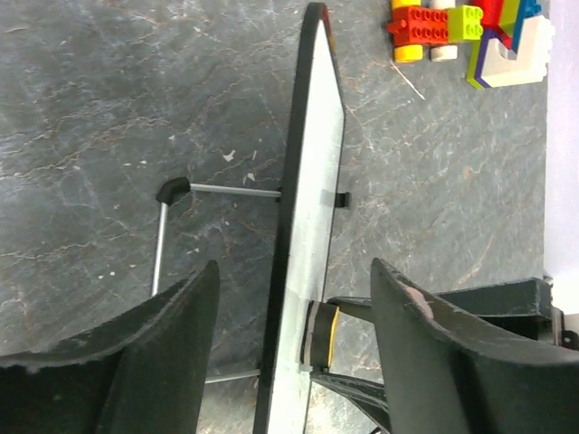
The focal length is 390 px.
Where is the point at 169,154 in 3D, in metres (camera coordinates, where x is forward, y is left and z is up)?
(0.274, 0.083, 0.044)

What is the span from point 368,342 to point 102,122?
1.117ft

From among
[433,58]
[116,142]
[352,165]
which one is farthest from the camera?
[433,58]

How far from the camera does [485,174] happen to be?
539mm

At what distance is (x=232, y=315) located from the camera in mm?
321

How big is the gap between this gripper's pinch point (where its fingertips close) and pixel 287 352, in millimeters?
44

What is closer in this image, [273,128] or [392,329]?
[392,329]

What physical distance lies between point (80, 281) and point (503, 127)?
565 millimetres

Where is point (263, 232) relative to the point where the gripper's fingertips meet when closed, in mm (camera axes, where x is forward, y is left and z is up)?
(181, 23, 6)

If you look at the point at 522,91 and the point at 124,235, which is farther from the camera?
the point at 522,91

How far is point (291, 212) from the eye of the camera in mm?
141

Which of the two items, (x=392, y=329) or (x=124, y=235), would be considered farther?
(x=124, y=235)

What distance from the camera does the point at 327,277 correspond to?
14.96 inches

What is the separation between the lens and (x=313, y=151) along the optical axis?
16.5cm

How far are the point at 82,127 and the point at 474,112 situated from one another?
460 millimetres

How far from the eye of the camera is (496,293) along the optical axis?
0.212 metres

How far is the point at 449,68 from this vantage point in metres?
0.458

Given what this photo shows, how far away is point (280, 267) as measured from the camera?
14.3cm

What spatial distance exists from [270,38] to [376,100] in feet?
0.437

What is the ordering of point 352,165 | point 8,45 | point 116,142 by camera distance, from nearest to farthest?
point 8,45, point 116,142, point 352,165

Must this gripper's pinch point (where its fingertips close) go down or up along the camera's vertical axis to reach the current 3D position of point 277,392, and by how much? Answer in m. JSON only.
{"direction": "down", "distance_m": 0.051}

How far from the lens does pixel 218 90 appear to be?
290mm

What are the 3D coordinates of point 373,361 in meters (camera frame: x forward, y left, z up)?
(0.440, -0.095, -0.164)

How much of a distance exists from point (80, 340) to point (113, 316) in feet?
0.671

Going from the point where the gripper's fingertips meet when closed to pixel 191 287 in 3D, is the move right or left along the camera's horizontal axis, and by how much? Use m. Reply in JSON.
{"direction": "left", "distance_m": 0.030}

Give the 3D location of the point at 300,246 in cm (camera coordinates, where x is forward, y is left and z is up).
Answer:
(16.6, -0.5, -1.3)

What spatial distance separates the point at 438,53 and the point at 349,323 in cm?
30.6
